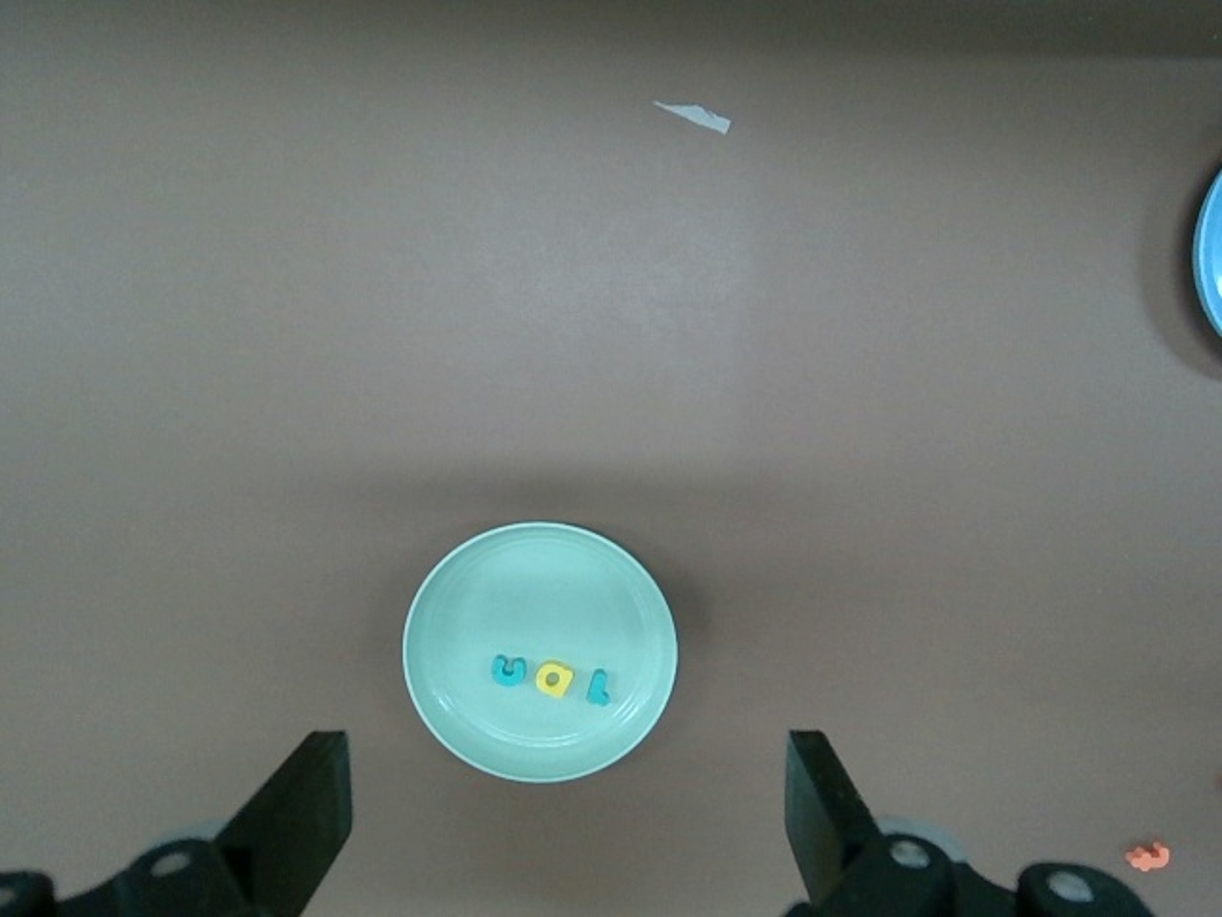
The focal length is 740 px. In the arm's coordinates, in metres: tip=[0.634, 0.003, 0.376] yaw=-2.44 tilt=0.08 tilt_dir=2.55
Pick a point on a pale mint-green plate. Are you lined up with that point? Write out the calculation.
Pale mint-green plate: at (531, 597)
Where the gripper would land: (591, 466)
Offset right in the image ≈ -0.047 m
Offset up in the image ≈ -0.095 m
Image right, in the arm's axes = (cos(yaw), sin(yaw)) = (cos(-2.44), sin(-2.44)) = (-0.764, -0.645)
Image up, in the arm's axes = (-sin(yaw), cos(yaw)) = (0.645, -0.764)
Move = offset right × image right + offset up × image up = -0.047 × (-0.764, -0.645) + (-0.095) × (0.645, -0.764) = (-0.025, 0.103) m
Goal = tip + move = (0.634, 0.003) + (-0.025, 0.103) = (0.609, 0.106) m
Distance to move = √((-0.025)² + 0.103²) = 0.106 m
Lined up (within 0.02 m)? 0.106 ≥ 0.02, so no
